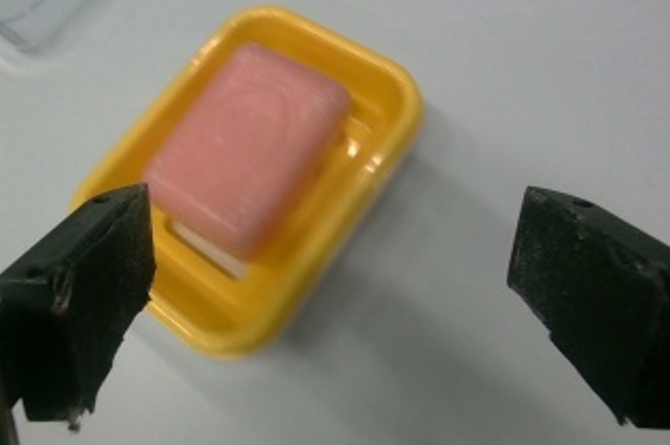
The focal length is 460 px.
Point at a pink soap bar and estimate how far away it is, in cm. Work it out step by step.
Position in the image: (253, 134)
Endpoints: (188, 226), (302, 65)
Apparent span = √((302 − 188)² + (226 − 65)²) = 197 px
Actual span ≈ 7.5 cm
Depth = focal length × actual span ÷ apparent span = 460 × 7.5 ÷ 197 = 17.5 cm
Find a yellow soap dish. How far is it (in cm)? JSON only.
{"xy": [225, 312], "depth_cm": 17.2}
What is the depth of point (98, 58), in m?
0.242
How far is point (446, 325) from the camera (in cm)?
17.7
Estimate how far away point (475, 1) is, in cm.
22.7
